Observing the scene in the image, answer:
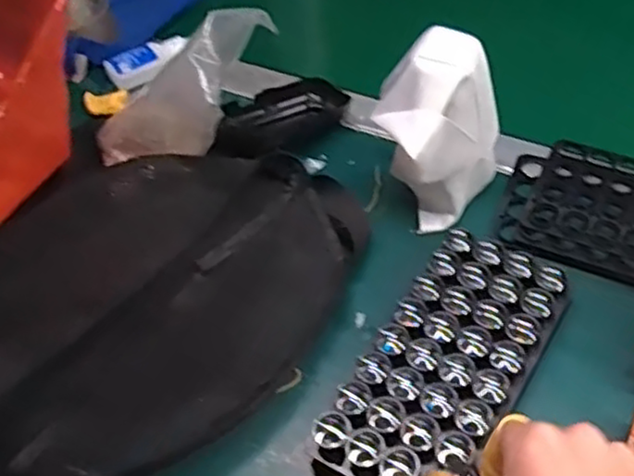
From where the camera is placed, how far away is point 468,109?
0.49 meters

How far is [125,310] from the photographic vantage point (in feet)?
1.65

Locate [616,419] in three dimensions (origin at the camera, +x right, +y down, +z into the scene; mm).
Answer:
(193, 117, 421)

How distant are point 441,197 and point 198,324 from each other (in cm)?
20.0

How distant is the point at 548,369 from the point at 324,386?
15.1cm

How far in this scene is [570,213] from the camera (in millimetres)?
507

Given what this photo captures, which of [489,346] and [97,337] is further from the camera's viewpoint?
[97,337]

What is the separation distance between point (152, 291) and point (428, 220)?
8.20 inches

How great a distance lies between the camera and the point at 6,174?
1.709 ft

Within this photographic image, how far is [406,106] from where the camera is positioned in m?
0.49

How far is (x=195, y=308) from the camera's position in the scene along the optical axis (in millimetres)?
490

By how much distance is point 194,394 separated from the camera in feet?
1.50

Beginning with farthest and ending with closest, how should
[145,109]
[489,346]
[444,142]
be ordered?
[145,109] → [444,142] → [489,346]

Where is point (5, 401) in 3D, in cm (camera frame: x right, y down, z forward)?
(-19.2, 10.4, 46.6)

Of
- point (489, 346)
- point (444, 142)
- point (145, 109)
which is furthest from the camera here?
point (145, 109)

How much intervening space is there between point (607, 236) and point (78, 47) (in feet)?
1.67

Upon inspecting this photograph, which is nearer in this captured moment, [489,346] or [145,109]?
[489,346]

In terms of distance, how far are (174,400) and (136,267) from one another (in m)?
0.11

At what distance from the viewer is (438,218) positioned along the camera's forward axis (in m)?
0.54

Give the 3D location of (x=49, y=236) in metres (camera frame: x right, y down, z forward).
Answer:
(-0.180, 0.001, 0.514)

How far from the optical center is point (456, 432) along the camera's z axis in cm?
39.6

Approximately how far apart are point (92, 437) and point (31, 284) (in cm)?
11.3
